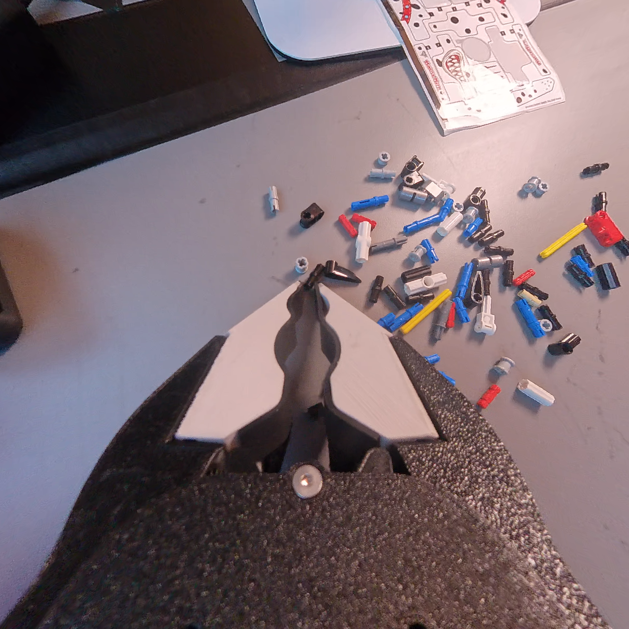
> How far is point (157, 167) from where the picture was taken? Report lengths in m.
0.163
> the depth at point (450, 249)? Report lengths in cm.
16.6
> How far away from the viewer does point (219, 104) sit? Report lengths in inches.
6.9
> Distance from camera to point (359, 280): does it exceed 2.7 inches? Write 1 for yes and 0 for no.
1
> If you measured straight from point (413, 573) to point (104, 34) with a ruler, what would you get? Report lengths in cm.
31.4
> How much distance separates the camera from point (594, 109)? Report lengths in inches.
7.8
